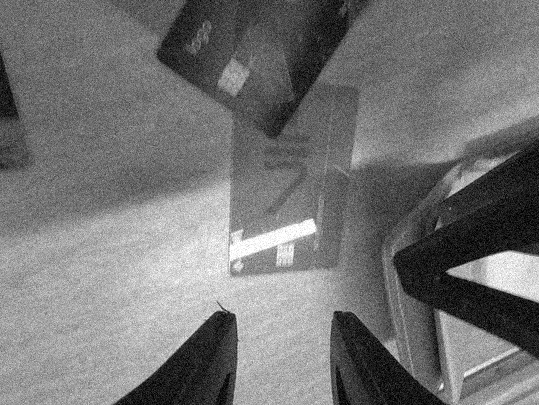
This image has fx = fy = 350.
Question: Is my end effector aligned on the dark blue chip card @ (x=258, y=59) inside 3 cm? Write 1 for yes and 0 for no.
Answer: 0

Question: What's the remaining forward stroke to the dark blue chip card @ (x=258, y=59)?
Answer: 7.0 cm

